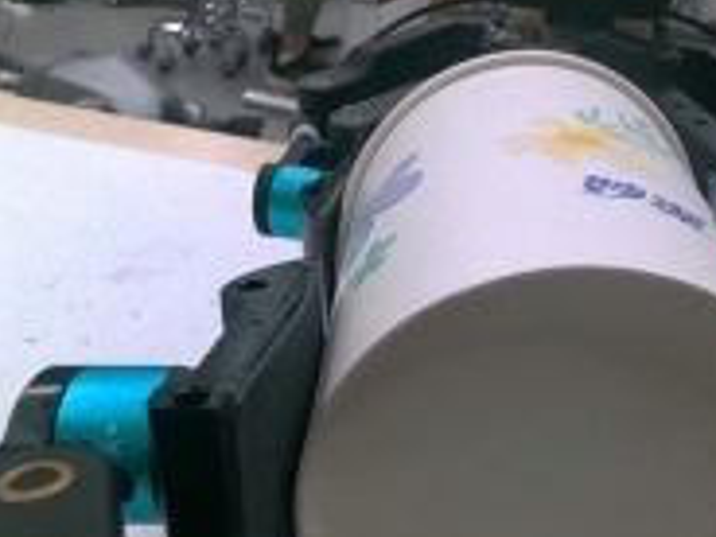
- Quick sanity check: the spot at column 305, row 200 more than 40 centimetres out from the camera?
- nope
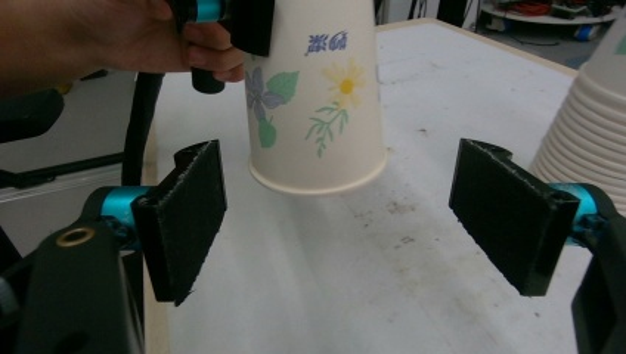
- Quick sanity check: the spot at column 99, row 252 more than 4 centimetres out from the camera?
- yep
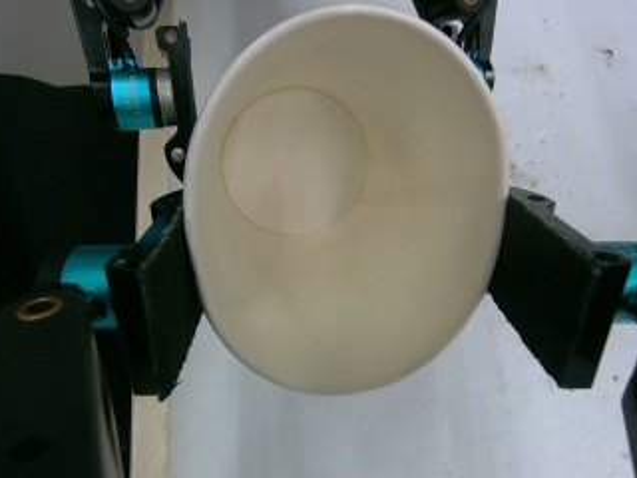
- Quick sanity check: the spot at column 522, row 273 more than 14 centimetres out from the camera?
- nope
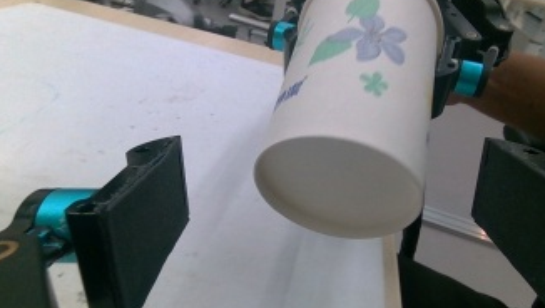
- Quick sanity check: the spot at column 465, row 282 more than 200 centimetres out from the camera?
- nope
